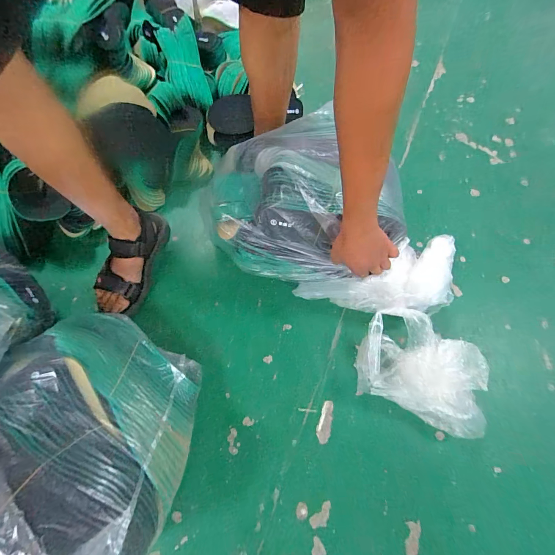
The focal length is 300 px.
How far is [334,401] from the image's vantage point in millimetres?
586

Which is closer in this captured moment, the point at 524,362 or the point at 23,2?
the point at 23,2

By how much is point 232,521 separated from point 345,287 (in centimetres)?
45.1

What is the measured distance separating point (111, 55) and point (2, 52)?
47.8 cm

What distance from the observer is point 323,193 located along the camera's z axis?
0.499 m

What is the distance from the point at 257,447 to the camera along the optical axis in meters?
0.555

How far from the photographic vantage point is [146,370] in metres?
0.509

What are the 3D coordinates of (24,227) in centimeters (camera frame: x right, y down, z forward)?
(-57.4, -11.4, 68.9)

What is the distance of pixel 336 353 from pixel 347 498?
246mm

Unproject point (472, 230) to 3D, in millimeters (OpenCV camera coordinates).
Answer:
(567, -137, 883)

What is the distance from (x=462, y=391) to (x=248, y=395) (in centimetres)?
37.9

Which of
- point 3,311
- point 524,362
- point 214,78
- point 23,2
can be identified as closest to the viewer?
point 23,2

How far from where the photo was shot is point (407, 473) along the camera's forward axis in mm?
535

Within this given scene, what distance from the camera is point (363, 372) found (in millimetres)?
574

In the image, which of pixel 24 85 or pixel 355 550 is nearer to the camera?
pixel 24 85

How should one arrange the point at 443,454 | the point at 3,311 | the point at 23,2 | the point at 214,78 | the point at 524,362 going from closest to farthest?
the point at 23,2 < the point at 3,311 < the point at 443,454 < the point at 524,362 < the point at 214,78

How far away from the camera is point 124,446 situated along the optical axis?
0.417 m

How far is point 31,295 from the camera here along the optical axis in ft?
1.862

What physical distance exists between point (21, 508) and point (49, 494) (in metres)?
0.025

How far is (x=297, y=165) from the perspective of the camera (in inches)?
20.07

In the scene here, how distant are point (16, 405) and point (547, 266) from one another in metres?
1.011

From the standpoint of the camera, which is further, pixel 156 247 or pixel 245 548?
pixel 156 247

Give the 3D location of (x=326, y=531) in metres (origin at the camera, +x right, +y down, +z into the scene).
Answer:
(0.081, 0.419, 0.500)
